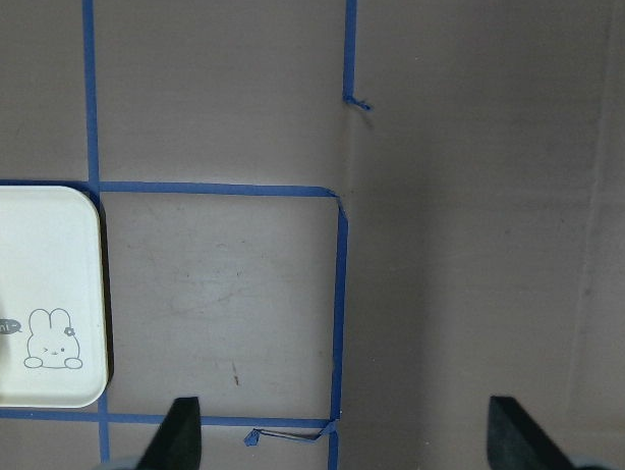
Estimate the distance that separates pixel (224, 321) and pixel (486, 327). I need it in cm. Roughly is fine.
26 centimeters.

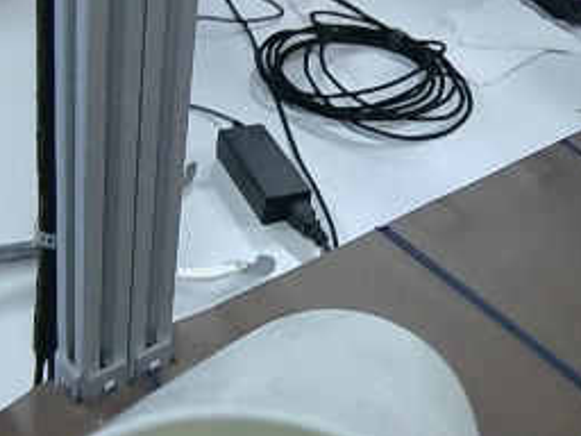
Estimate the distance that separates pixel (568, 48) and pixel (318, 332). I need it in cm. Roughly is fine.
112 centimeters.

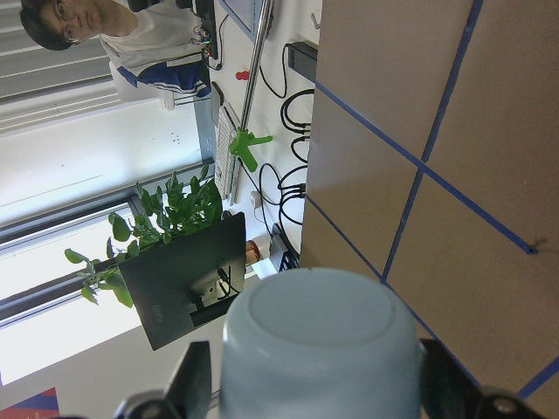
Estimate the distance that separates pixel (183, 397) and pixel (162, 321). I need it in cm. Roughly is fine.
107 centimeters.

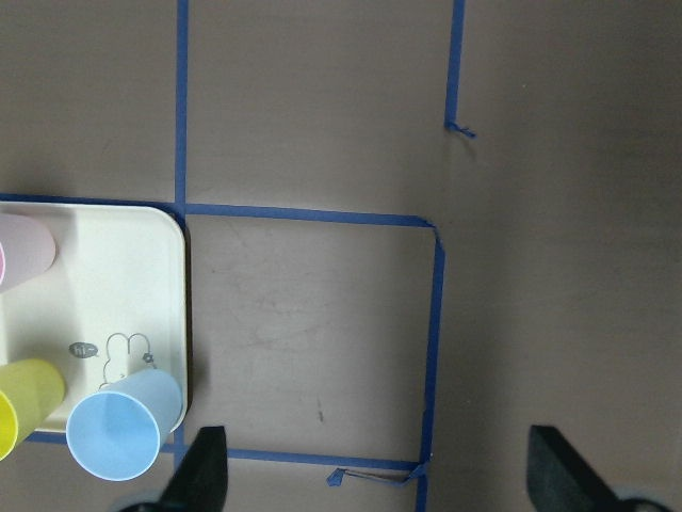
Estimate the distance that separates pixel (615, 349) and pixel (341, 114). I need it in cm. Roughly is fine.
33 centimeters.

